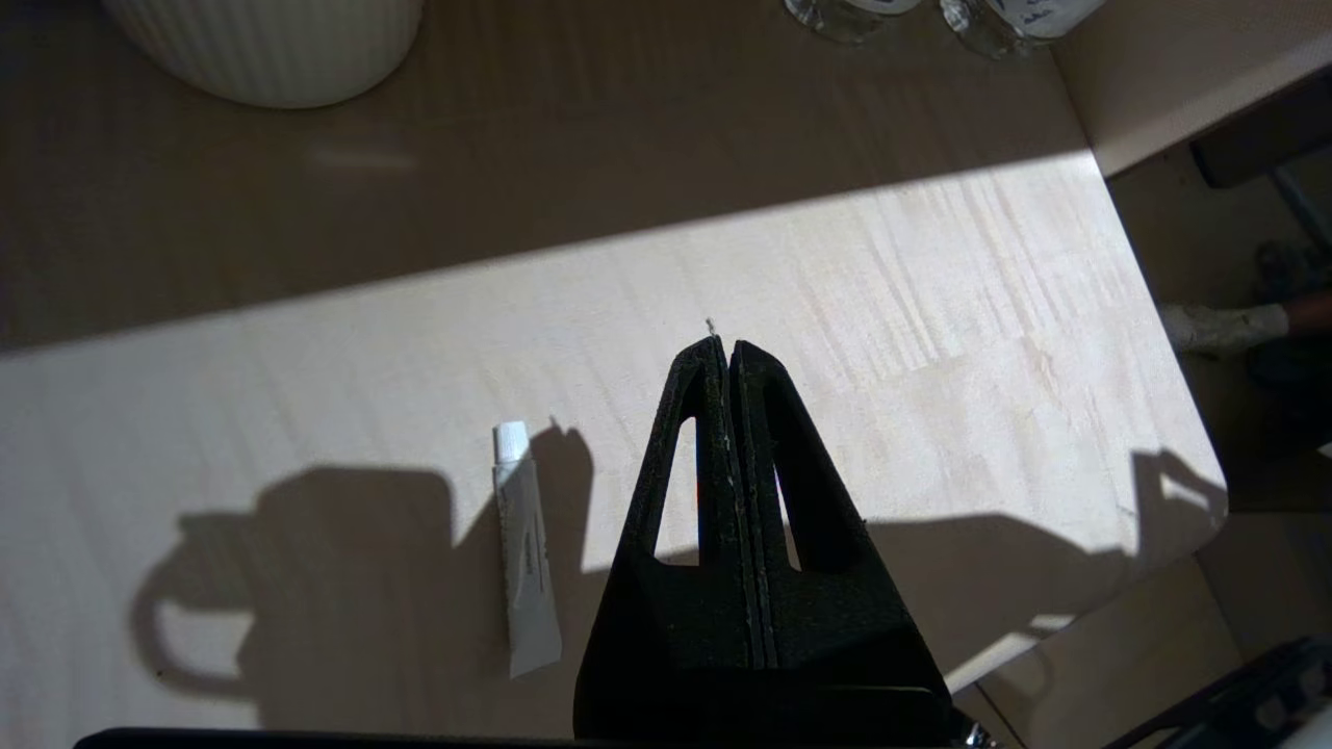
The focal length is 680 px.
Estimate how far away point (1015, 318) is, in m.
0.299
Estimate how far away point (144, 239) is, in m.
0.191
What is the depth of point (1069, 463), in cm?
29.3
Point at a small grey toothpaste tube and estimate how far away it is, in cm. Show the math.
Position in the image: (534, 625)
Endpoints: (515, 421), (536, 668)
Span in pixels = √((536 − 515)² + (668 − 421)²) = 248 px
Real span ≈ 7.4 cm
Distance = focal length × real span ÷ span in pixels = 680 × 7.4 ÷ 248 = 20.3 cm
